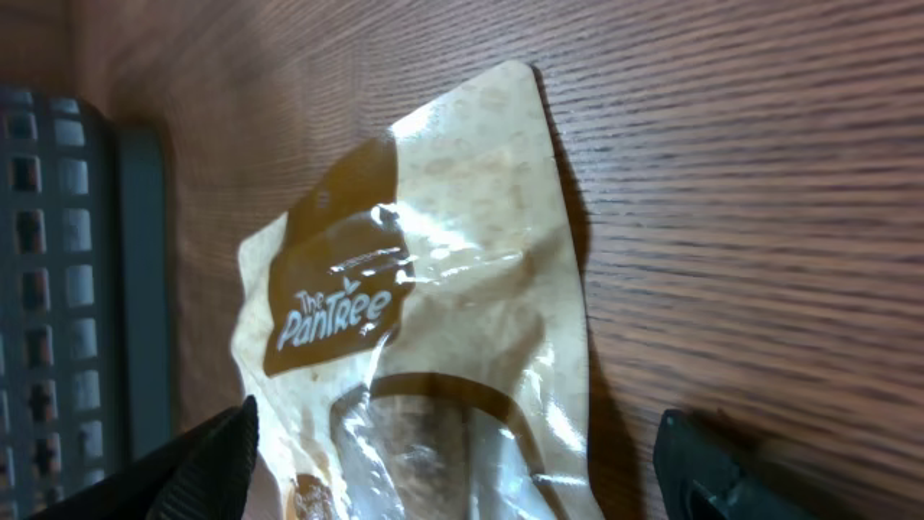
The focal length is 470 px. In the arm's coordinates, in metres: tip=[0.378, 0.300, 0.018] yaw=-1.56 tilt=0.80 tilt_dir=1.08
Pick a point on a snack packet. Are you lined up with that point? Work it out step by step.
Snack packet: pixel (409, 341)
Where the gripper would land if lowered vertically: (521, 400)
Offset right in the picture ≈ -0.027 m
Offset up in the picture ≈ 0.011 m
Picture right, in the arm's axes = (cos(yaw), sin(yaw)) = (cos(-1.56), sin(-1.56)) = (0.011, -1.000)
Picture up, in the arm's axes = (-sin(yaw), cos(yaw)) = (1.000, 0.011)
Move = offset right · picture right + offset up · picture up = -0.027 · (0.011, -1.000) + 0.011 · (1.000, 0.011) = (0.011, 0.027) m
Goal = tip + move = (0.378, 0.300) + (0.011, 0.027) = (0.389, 0.327) m
Length of the move = √(0.011² + 0.027²) = 0.029 m
Lined up (within 0.02 m)? 0.029 ≥ 0.02, so no
